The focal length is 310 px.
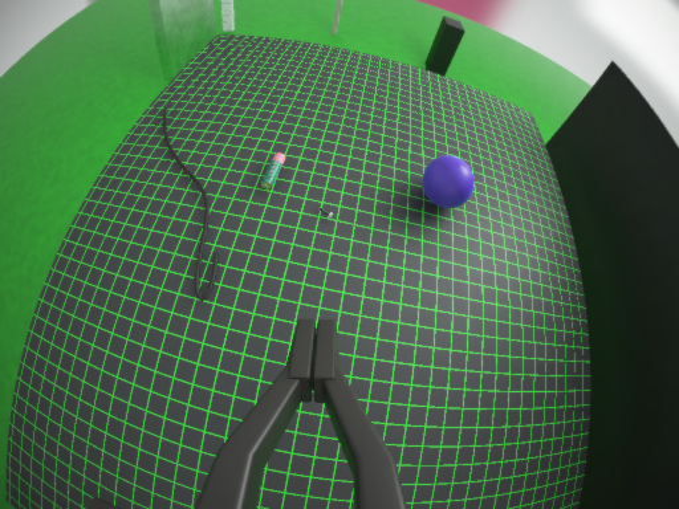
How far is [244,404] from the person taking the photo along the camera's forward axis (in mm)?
250

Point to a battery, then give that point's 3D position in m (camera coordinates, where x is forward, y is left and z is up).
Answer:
(272, 171), at (0.349, 0.079, 0.098)

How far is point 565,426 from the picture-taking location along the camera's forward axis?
0.275 metres

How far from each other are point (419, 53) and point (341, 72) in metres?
2.386

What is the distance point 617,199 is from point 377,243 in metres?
0.484

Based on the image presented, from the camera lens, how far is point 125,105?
4.937 ft

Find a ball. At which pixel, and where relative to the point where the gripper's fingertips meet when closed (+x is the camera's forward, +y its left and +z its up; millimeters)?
(448, 182), offset (185, -136, 120)

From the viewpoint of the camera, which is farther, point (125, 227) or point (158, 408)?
point (125, 227)

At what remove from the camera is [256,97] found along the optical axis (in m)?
0.427

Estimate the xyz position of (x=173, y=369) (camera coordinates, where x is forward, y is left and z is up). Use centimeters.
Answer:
(25.1, 16.0, -11.0)

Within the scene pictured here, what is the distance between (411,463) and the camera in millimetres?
246

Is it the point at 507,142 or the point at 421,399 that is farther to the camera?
the point at 507,142

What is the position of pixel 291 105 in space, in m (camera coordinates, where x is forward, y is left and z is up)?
(0.428, 0.074, 0.228)

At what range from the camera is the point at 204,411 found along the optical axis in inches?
9.45

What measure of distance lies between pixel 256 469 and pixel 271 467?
19.8 cm

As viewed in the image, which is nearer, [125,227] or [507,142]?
[125,227]

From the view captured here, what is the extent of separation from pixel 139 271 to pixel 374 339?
26.1cm

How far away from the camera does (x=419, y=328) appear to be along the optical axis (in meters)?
0.309

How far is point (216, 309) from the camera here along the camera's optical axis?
0.284 metres
